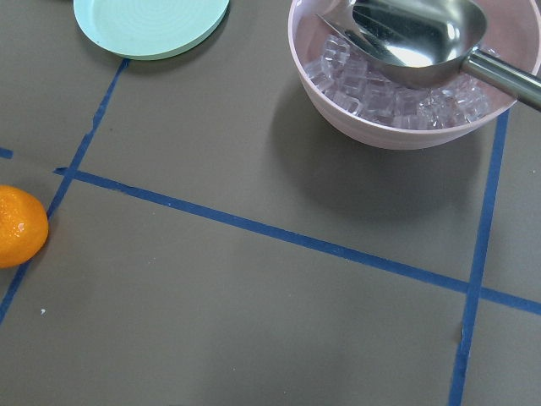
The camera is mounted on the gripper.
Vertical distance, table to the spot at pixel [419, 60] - 8.1 centimeters
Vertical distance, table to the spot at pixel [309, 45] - 5.1 centimeters
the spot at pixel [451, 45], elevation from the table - 8.7 centimeters
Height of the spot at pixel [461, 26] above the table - 9.0 centimeters
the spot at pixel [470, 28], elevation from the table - 9.4 centimeters
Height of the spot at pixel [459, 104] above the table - 5.3 centimeters
